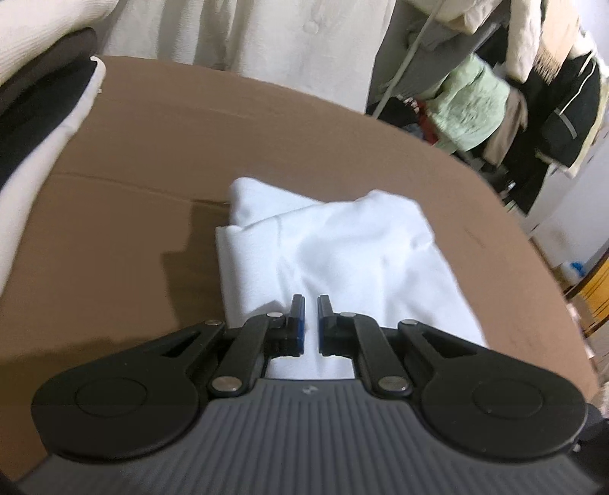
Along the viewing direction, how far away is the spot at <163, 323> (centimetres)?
16.6
